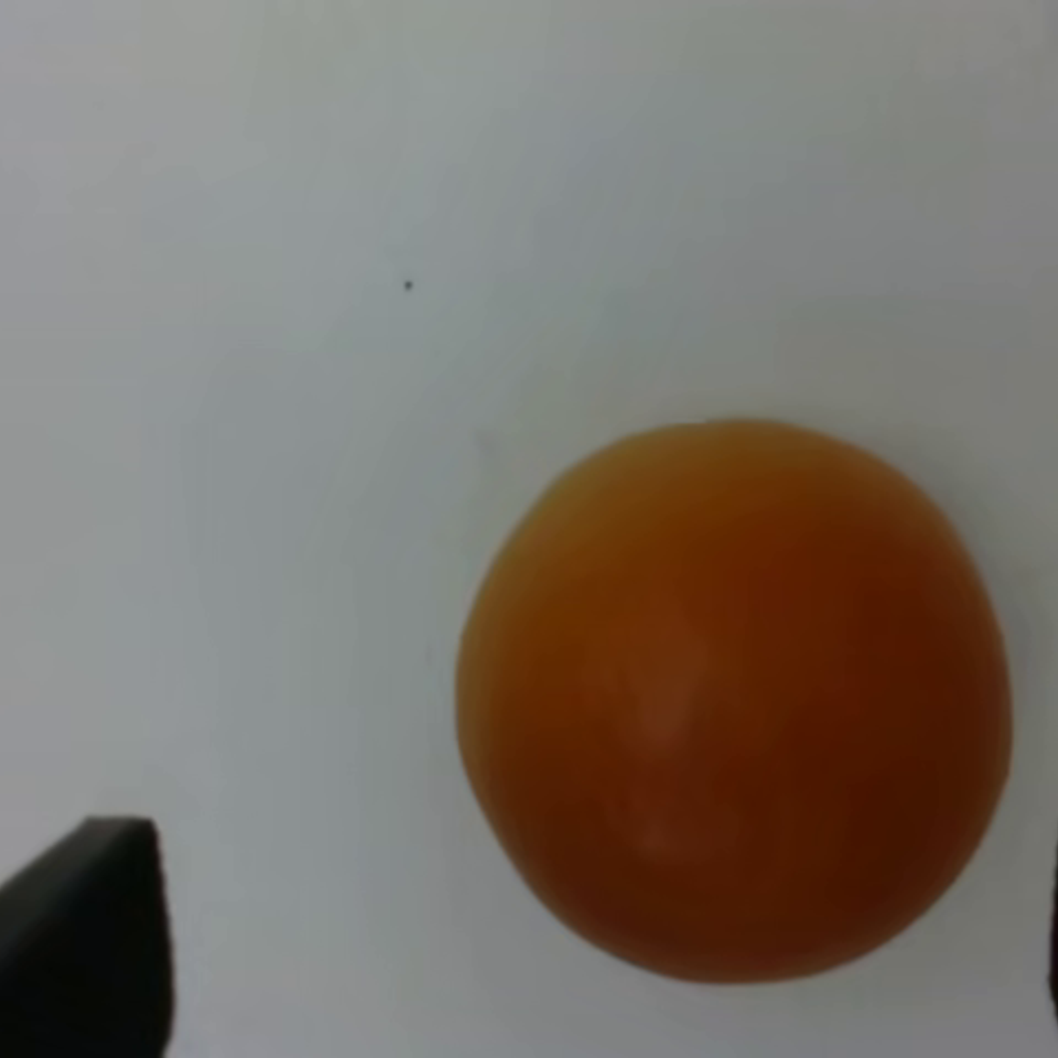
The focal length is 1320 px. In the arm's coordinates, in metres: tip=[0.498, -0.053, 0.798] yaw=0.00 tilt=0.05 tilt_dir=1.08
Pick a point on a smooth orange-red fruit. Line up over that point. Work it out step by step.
Smooth orange-red fruit: at (732, 693)
Spot straight below the gripper: (602, 769)
Gap right in the picture ~ 0.013 m
Gap up in the picture ~ 0.009 m
Picture right, in the arm's axes = (cos(yaw), sin(yaw)) = (cos(0.00), sin(0.00)) = (1.000, 0.000)
Picture up, in the arm's axes = (-sin(yaw), cos(yaw)) = (0.000, 1.000)
Move = gap right * picture right + gap up * picture up = 0.013 * (1.000, 0.000) + 0.009 * (0.000, 1.000) = (0.013, 0.009) m
Target = tip + move = (0.498, -0.053) + (0.013, 0.009) = (0.511, -0.044) m
Length of the move = sqrt(0.013**2 + 0.009**2) = 0.016 m
Lined up already (within 0.02 m)? 0.016 < 0.02, so yes
